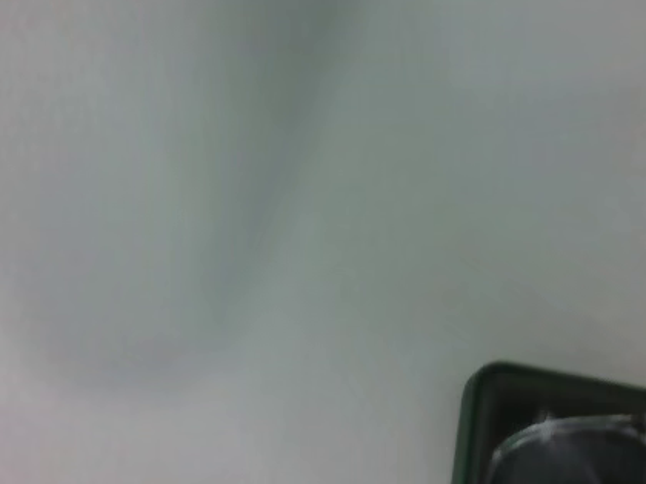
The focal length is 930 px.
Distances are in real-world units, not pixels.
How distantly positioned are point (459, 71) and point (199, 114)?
8.4 cm

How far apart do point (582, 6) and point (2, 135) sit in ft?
0.622

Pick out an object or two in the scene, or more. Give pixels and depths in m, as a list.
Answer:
- case [472, 474]: 0.256 m

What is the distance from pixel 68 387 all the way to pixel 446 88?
0.146 metres

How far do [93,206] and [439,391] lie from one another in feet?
0.377

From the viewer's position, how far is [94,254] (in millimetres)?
273

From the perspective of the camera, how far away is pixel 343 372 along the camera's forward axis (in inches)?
10.54

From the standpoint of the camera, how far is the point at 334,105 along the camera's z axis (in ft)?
0.958

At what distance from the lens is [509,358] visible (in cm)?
27.1

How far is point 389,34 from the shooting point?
0.986 ft

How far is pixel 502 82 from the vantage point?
0.978ft

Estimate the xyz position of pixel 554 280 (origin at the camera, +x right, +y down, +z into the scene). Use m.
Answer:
(0.070, 0.012, 0.279)

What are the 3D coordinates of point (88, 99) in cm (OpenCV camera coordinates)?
(-7.2, -4.4, 28.7)

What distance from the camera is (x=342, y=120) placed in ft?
0.953

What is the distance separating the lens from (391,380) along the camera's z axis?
0.268 meters
